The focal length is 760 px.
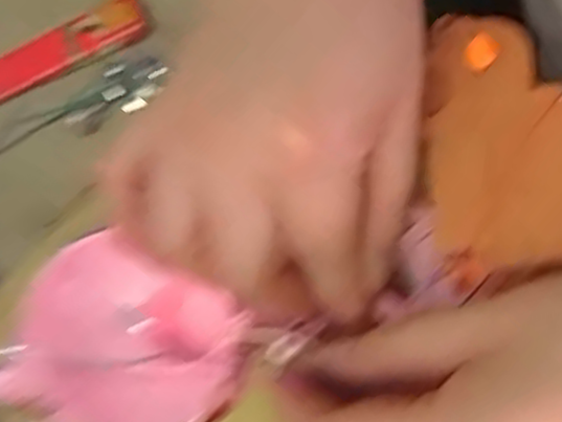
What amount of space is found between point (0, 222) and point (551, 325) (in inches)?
9.52

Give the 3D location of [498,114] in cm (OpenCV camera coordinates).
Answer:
(6.8, -3.0, 22.9)

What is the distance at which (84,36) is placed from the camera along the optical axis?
14.15 inches

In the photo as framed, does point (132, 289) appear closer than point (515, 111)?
No

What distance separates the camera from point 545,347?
170 mm

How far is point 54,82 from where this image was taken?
1.188 feet

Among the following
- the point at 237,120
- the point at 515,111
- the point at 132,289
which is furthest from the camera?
the point at 132,289

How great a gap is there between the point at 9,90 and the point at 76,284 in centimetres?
13.4

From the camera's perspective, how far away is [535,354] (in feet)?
0.554

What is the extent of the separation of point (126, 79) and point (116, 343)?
0.135 m

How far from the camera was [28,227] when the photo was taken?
0.337m

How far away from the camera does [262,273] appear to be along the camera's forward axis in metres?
0.221

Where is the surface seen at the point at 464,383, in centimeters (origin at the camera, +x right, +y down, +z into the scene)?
(4.2, 3.9, 16.8)

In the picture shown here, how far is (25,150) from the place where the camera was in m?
0.353

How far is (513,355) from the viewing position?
0.558 ft

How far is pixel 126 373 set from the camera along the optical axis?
0.259 metres

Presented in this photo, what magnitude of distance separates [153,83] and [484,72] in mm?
161

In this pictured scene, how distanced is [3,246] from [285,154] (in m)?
0.179

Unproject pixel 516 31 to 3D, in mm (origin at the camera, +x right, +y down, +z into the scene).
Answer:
(79, -59, 244)

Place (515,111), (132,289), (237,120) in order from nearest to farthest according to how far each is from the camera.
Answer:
(237,120)
(515,111)
(132,289)

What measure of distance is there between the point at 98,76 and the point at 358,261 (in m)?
0.183

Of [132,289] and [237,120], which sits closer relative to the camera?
[237,120]
